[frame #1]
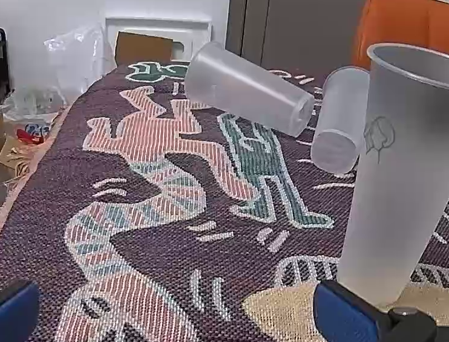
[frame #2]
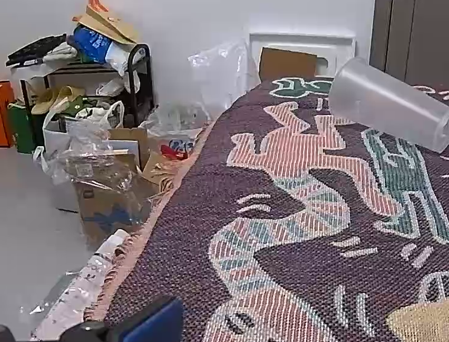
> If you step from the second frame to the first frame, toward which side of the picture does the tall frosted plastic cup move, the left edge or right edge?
Left edge.
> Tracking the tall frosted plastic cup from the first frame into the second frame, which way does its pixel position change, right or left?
Right.
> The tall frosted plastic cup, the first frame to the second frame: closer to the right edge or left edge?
Right edge.
